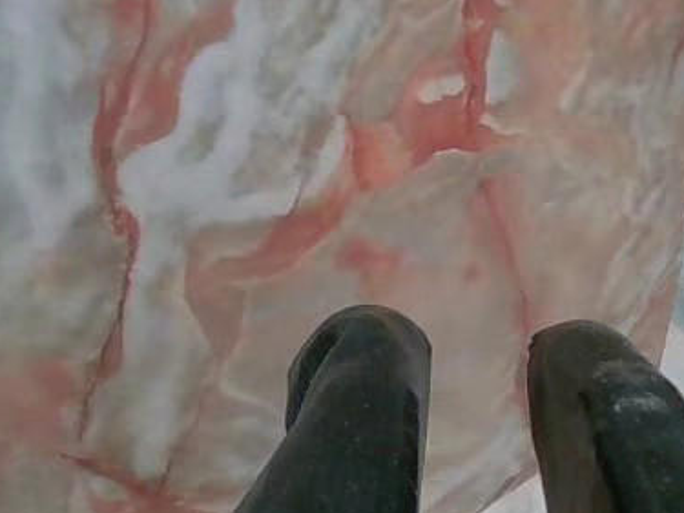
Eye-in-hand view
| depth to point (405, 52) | 0.30 meters. |
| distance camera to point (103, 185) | 0.27 meters. |
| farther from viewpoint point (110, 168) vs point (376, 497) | Point (110, 168). |
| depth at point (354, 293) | 0.37 meters. |
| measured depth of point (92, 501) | 0.37 meters. |
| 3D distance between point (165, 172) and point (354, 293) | 0.12 meters. |
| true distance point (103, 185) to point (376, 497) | 0.23 meters. |
